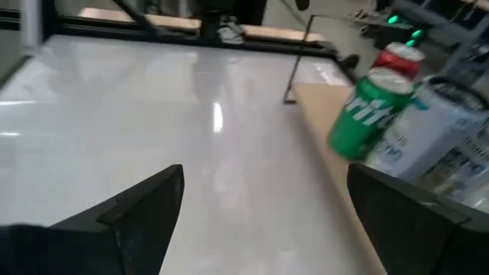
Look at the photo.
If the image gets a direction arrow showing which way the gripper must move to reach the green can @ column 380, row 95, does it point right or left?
Right
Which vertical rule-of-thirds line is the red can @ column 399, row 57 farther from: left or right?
Left
